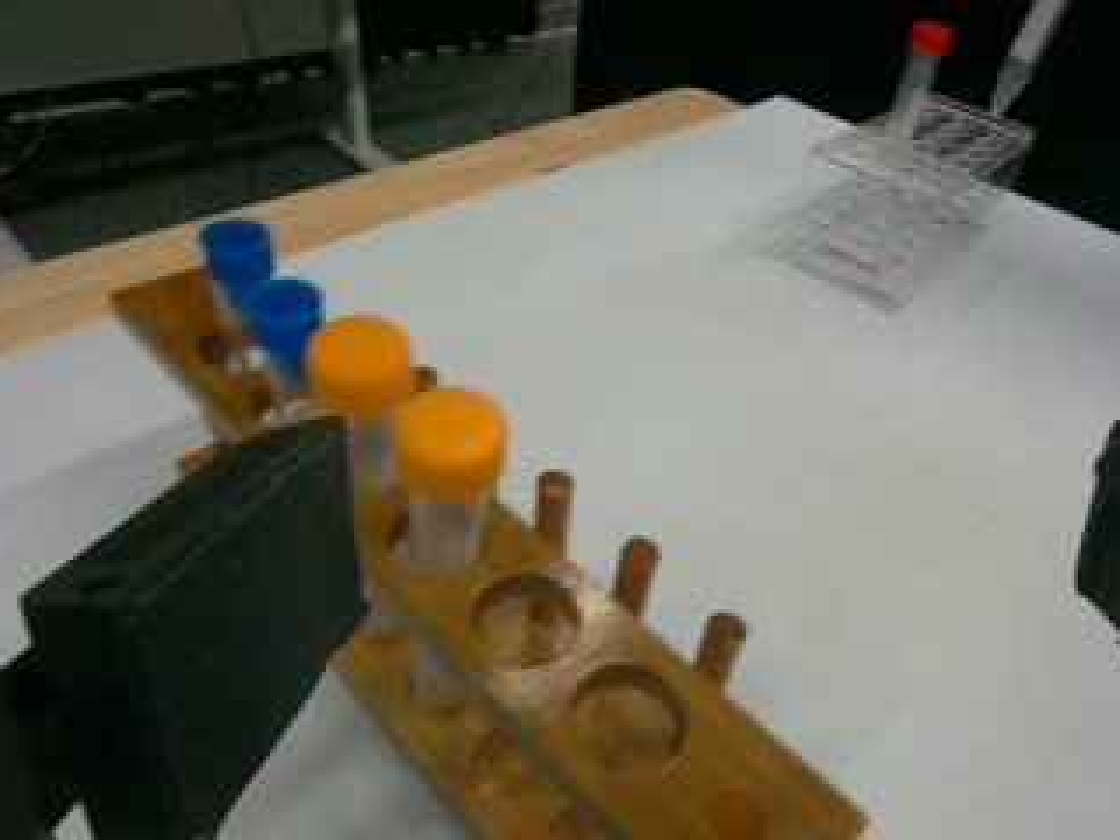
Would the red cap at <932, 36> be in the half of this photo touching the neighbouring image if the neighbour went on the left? no
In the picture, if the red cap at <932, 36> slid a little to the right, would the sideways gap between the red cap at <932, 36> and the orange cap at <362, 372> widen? yes
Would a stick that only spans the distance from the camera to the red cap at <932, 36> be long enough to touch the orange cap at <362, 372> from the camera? yes
